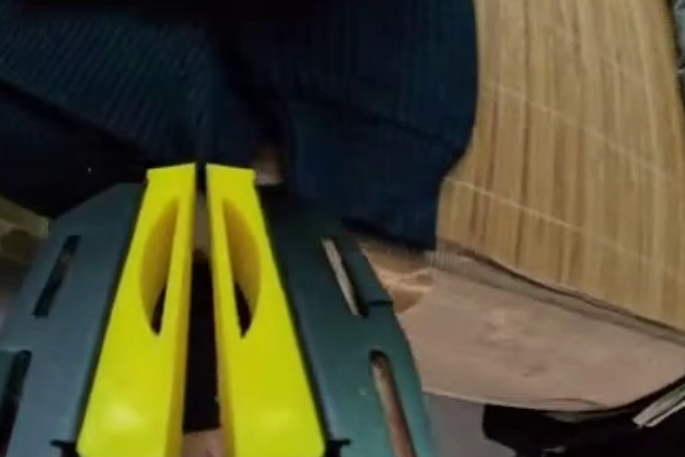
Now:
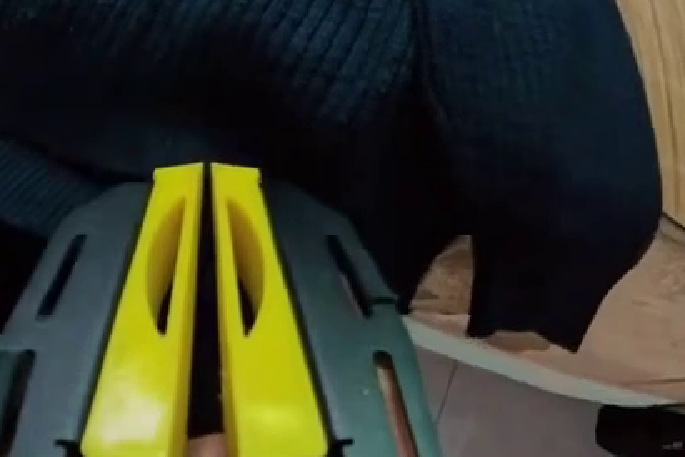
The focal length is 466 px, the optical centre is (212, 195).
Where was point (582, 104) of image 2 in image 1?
[404, 151]
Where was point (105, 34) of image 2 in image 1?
out of view
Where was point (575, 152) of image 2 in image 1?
[385, 208]
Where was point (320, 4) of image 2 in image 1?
[109, 59]
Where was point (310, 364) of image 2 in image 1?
on the gripper
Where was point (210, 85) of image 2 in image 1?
out of view
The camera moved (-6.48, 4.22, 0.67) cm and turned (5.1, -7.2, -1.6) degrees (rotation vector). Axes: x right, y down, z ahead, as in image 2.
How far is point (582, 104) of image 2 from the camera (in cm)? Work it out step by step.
In image 1: (404, 151)
Lens distortion: too large to triangulate
Estimated depth ~ 17.4 cm
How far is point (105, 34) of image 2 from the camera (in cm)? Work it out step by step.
In image 1: out of view, so can't triangulate
Estimated depth ~ 19.1 cm
